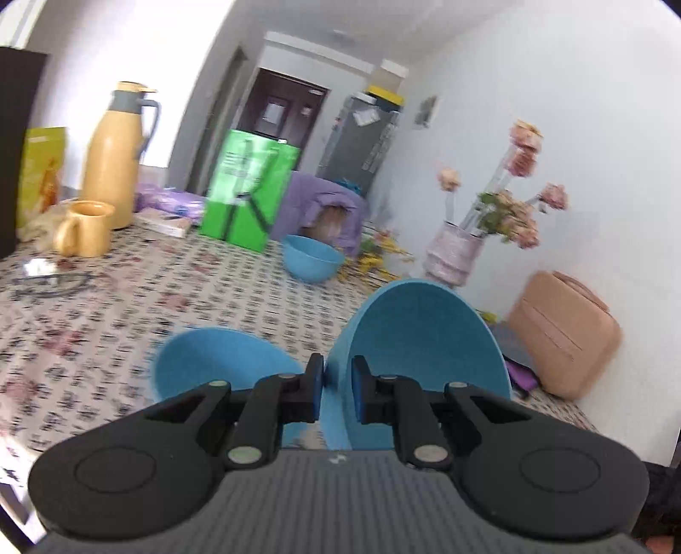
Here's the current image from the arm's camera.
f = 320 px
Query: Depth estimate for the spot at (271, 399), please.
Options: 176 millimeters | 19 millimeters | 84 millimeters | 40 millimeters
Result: 84 millimeters
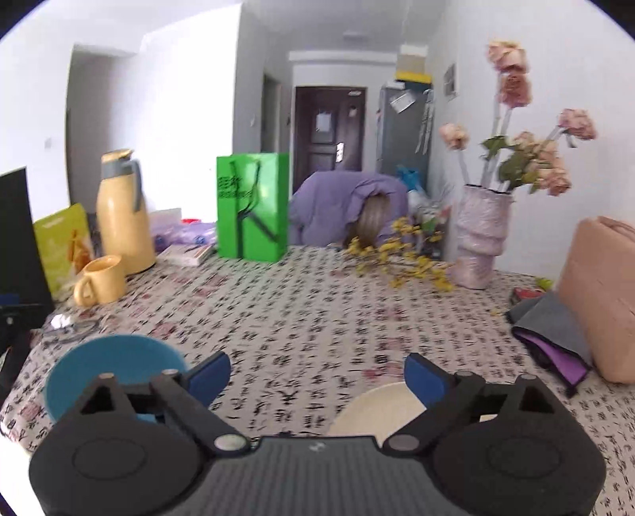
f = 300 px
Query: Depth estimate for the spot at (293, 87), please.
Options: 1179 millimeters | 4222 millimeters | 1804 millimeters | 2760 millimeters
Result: 4222 millimeters
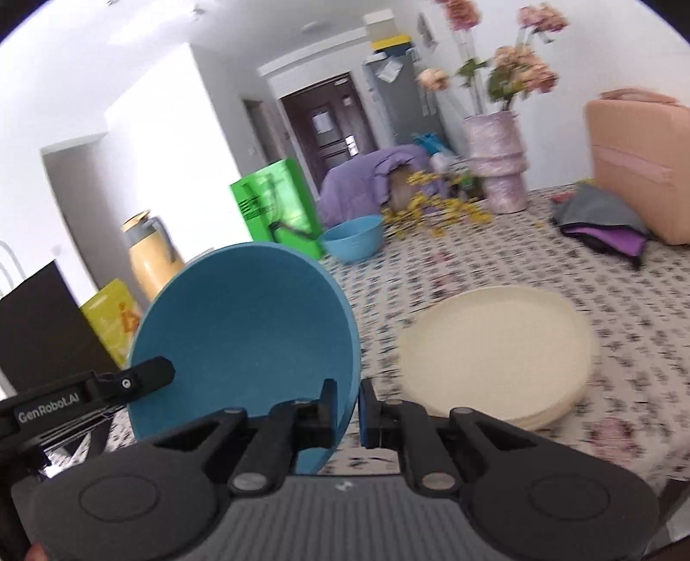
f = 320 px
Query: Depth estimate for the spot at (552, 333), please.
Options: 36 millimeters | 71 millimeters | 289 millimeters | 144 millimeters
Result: 289 millimeters
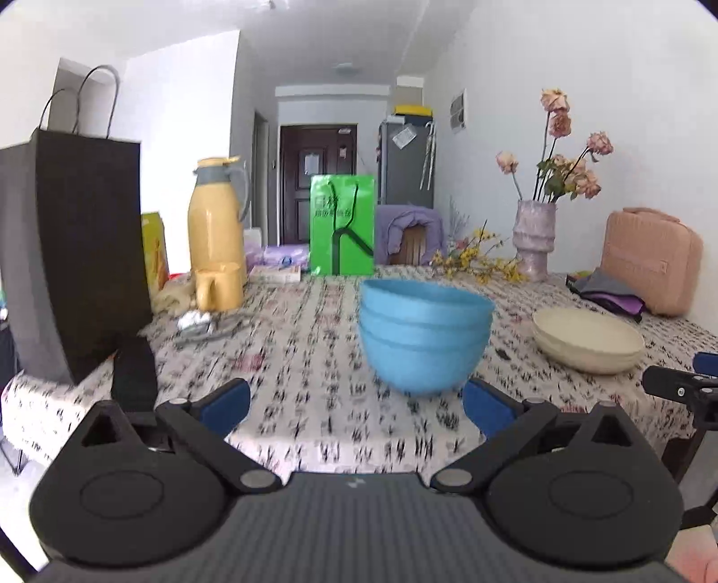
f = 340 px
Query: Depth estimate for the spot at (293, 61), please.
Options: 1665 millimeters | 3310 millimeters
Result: 3310 millimeters
